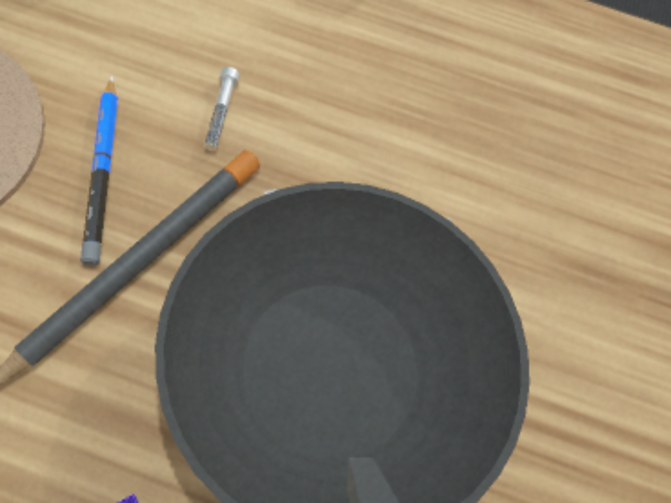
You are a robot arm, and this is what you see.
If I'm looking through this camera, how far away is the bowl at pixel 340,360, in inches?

9.7

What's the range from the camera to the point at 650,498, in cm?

24.8

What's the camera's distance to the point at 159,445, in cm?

22.6

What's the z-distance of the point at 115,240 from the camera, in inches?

10.0

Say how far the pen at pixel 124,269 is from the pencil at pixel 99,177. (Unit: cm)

4.5

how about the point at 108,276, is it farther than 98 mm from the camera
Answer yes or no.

Yes

